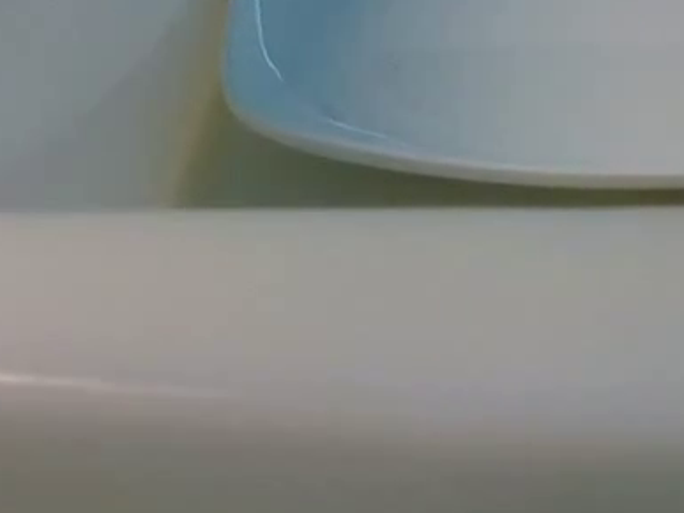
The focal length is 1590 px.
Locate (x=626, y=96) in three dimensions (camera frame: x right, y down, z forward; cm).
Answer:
(7.2, -4.1, 39.9)

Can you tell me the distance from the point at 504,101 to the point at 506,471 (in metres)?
0.283

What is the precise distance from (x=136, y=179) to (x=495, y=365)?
0.250m

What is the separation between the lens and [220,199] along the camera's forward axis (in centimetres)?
39.0

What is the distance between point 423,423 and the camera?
12.6 centimetres

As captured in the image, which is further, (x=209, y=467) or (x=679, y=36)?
(x=679, y=36)

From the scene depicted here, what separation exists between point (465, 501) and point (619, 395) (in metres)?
0.015

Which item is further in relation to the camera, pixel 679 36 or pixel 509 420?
pixel 679 36

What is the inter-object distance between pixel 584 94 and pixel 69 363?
0.283 meters

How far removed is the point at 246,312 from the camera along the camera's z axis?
13.7 cm

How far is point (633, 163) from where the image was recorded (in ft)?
1.228

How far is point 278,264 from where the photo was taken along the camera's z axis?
0.142 m

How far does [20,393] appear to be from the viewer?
13.4 cm

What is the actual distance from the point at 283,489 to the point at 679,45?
0.309m

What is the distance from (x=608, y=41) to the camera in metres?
0.421

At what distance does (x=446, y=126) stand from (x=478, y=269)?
25.9 centimetres

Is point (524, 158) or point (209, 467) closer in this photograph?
point (209, 467)

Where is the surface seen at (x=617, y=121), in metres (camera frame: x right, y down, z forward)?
(0.068, -0.033, 0.389)

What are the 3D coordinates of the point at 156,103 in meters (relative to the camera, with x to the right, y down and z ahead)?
(-0.044, -0.036, 0.386)

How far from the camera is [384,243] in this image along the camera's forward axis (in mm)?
142

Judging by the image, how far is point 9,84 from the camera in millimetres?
309
